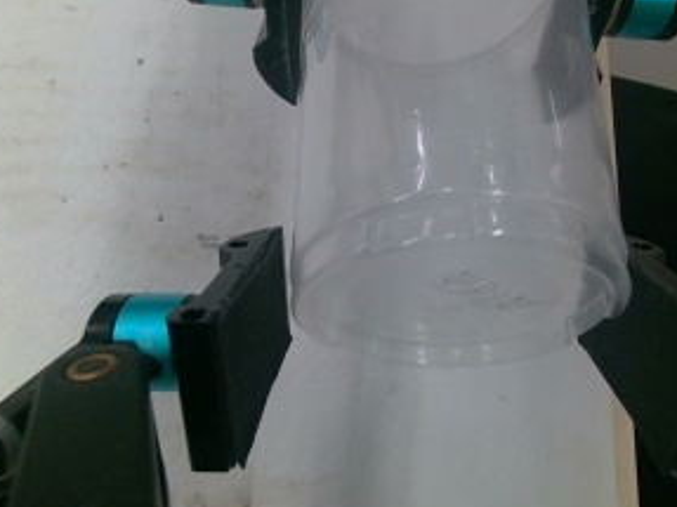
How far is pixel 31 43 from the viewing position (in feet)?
0.739

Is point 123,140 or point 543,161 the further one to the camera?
point 123,140

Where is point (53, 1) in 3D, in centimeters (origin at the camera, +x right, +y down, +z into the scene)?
(-12.0, -10.7, 22.9)

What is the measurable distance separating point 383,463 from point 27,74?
0.211m

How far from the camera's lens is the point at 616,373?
0.290ft

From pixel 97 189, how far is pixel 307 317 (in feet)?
0.509

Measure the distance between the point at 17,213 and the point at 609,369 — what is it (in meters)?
0.214

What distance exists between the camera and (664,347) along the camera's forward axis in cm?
7.6

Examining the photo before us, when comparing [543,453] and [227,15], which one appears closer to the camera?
[543,453]

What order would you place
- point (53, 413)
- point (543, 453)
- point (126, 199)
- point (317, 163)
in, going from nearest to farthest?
point (53, 413) → point (317, 163) → point (543, 453) → point (126, 199)

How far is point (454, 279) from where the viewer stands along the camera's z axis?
0.267ft

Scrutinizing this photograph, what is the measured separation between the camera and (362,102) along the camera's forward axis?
8.3cm

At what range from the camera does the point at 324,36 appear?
89 mm

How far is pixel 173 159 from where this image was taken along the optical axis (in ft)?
0.704

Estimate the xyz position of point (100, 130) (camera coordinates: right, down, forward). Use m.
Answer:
(-0.095, -0.049, 0.217)

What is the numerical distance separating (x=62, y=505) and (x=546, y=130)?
0.259 feet

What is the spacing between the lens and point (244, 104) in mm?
220

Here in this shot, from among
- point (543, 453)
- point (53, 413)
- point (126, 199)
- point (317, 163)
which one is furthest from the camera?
point (126, 199)

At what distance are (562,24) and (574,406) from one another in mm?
159

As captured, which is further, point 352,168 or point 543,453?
point 543,453

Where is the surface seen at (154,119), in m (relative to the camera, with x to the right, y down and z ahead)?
(-0.075, -0.055, 0.218)

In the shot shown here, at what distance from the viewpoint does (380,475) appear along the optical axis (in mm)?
188

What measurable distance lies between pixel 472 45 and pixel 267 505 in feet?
0.558
